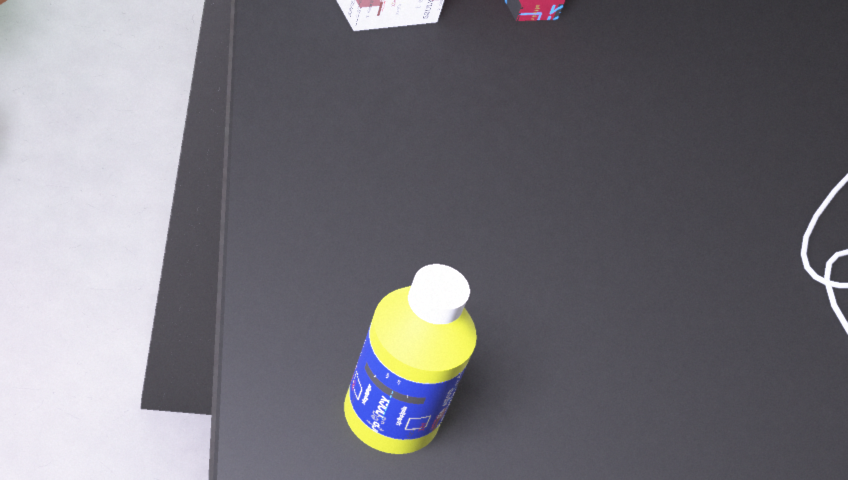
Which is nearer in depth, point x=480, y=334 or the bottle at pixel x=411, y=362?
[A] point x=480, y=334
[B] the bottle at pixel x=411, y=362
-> B
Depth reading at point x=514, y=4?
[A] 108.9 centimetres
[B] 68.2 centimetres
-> A
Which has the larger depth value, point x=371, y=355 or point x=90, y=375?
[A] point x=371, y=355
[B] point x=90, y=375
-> B
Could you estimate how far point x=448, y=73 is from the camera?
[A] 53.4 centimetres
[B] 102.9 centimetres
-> B
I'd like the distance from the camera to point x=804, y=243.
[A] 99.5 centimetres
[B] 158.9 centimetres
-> A
